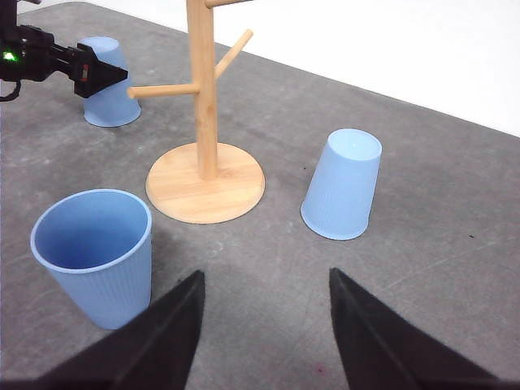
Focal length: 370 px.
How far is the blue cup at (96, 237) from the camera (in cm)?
32.4
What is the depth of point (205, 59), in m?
0.358
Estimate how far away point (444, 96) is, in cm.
65.1
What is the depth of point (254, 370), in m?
0.314
